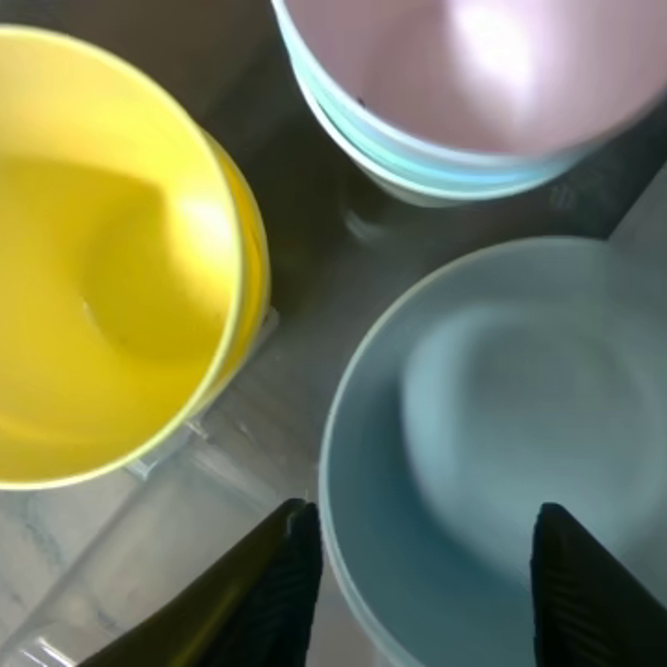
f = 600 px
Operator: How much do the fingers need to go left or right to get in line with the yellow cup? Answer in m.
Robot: left: 0.099
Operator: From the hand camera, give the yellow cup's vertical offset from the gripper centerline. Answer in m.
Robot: up: 0.024
